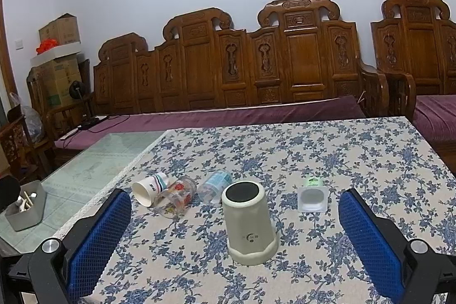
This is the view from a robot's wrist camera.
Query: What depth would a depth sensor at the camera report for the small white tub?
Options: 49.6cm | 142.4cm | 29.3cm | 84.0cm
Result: 49.6cm
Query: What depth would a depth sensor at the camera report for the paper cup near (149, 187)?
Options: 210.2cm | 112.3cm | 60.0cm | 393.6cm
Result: 60.0cm
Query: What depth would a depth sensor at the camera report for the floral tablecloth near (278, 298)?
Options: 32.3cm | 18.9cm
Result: 32.3cm
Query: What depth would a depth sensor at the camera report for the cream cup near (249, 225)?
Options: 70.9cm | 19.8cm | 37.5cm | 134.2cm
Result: 37.5cm
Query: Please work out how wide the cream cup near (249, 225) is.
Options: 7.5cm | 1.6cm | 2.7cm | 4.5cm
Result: 7.5cm
